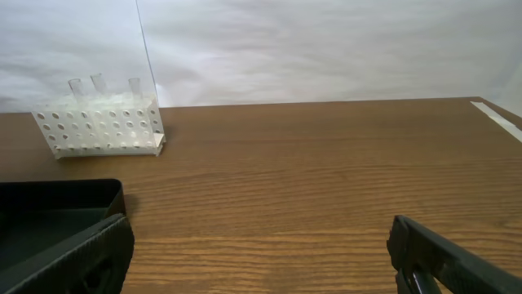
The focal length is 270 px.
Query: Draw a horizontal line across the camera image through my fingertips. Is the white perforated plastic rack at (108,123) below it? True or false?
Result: false
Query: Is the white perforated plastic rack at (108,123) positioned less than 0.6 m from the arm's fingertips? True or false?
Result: true
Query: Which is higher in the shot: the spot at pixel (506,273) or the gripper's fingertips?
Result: the gripper's fingertips
